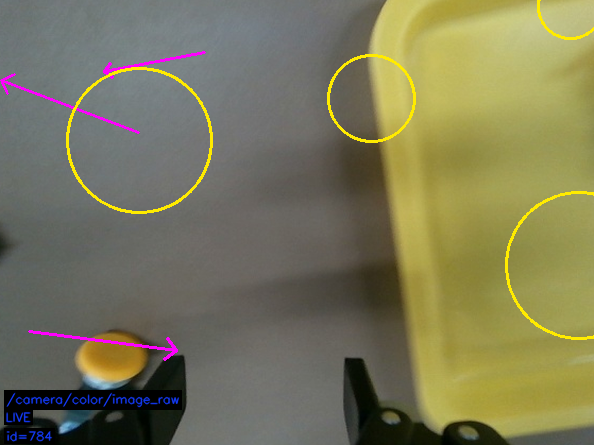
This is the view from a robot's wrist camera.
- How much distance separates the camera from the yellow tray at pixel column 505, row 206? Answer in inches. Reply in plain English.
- The yellow tray at pixel column 505, row 206 appears at a camera distance of 9.4 in.
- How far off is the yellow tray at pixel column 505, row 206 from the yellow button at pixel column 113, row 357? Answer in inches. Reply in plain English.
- The distance from the yellow button at pixel column 113, row 357 to the yellow tray at pixel column 505, row 206 is 9.9 in.
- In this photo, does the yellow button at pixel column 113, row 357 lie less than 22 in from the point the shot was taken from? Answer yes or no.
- Yes.
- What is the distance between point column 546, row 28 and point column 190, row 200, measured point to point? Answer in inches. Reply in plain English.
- Taking depth into account, point column 546, row 28 and point column 190, row 200 are 8.3 in apart.
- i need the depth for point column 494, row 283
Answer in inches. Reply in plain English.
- The distance from the camera to point column 494, row 283 comes out to 10.0 in.
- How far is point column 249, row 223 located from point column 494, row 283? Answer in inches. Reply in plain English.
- As the crow flies, point column 249, row 223 to point column 494, row 283 is 6.1 in.
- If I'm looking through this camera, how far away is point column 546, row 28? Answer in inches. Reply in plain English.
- Point column 546, row 28 has a depth from the camera of 8.4 in.
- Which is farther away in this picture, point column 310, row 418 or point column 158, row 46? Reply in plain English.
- Comparing point column 310, row 418 with point column 158, row 46, the object at greater depth is point column 310, row 418.
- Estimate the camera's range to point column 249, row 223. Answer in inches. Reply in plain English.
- Seen from the camera, point column 249, row 223 lies at a depth of 9.6 in.
